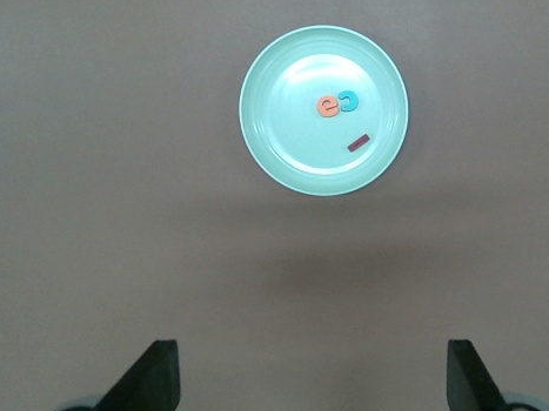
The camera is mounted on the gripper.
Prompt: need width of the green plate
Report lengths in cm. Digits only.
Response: 19.8

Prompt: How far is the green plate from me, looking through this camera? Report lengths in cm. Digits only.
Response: 55.9

